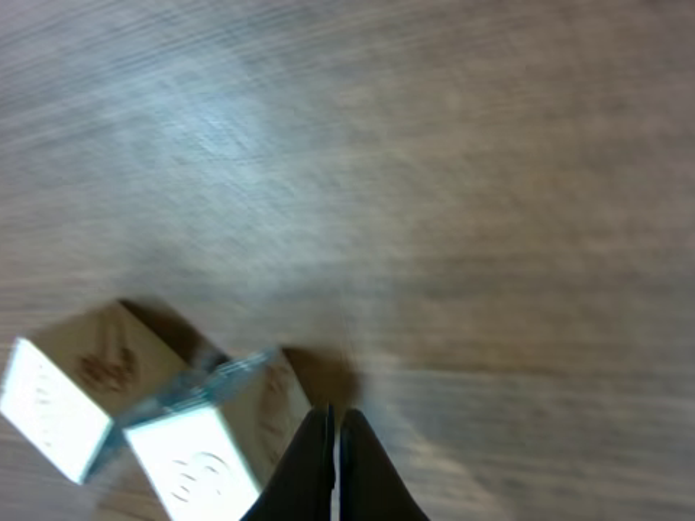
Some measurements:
The depth of the point at column 187, row 471 is 0.10 m.
The point at column 423, row 198 is at a depth of 0.10 m.
Measured from the camera, the point at column 55, row 362 is 0.11 m away.
The point at column 368, row 294 lies at roughly 0.11 m from the camera.
Relative to the camera, the point at column 365, row 363 sits at a depth of 0.11 m.
The range from the camera to the point at column 563, row 404 is 0.10 m.
